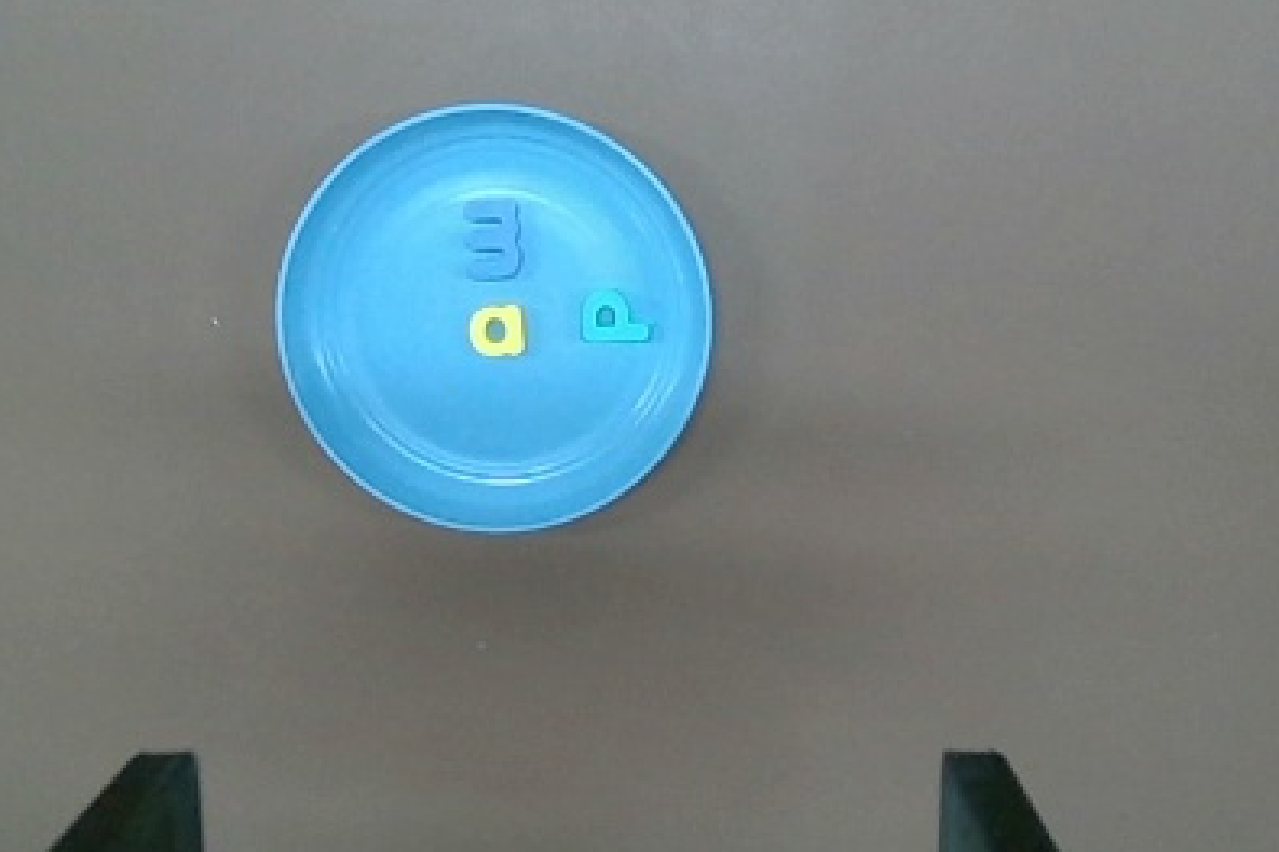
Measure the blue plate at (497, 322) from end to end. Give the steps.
Physical size ≈ 19.7 cm
Edges: (276, 317), (710, 317)
Size in pixels = 710 - 276 = 434 px
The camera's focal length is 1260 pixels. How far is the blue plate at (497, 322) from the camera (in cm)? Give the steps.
Distance from the camera = focal length * physical size / size in pixels = 1260 * 19.7 / 434 = 57.2 cm
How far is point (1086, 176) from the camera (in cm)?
59.2
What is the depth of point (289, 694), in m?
0.619
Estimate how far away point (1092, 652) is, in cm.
62.5
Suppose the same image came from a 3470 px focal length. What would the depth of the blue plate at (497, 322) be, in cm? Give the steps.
Distance from the camera = focal length * physical size / size in pixels = 3470 * 19.7 / 434 = 157.5 cm
